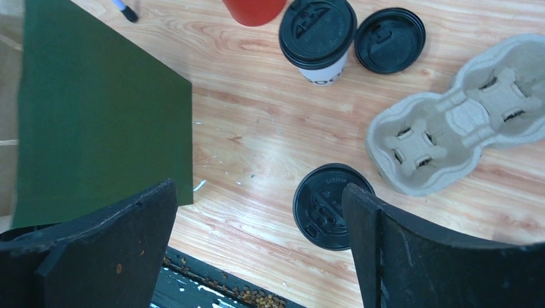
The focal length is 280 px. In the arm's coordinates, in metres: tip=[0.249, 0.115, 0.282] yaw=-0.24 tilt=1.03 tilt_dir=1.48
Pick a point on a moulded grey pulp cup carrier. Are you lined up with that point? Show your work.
Moulded grey pulp cup carrier: pixel (430, 134)
Spot straight below the gripper: (299, 187)
Gap right in the picture ≈ 0.153 m
Gap up in the picture ≈ 0.064 m
Picture right, in the arm's axes = (cos(yaw), sin(yaw)) = (cos(-0.24), sin(-0.24)) = (0.971, -0.238)
Picture up, in the arm's axes = (-sin(yaw), cos(yaw)) = (0.238, 0.971)
Move = gap right × picture right + gap up × picture up = 0.153 × (0.971, -0.238) + 0.064 × (0.238, 0.971) = (0.164, 0.026) m
Goal = tip + move = (0.249, 0.115) + (0.164, 0.026) = (0.413, 0.141) m
Distance to move = √(0.164² + 0.026²) = 0.166 m
Lined up (within 0.02 m)? 0.166 ≥ 0.02, so no
